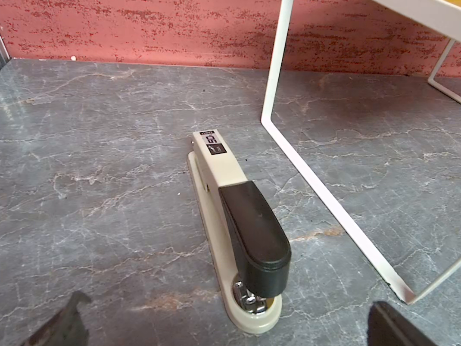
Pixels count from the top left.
> Is the shelf leg @ column 329, row 203 leftward or rightward of the gripper?
A: left
B: right
B
> How far is it, along the gripper's heading, from the fingertips to the stapler @ column 240, row 227?
A: 3.5 cm
B: 6.7 cm
B
> How big is the sideways gap from the hand to the stapler @ column 240, row 227, and which way? In cm, please.
right: 0.9 cm
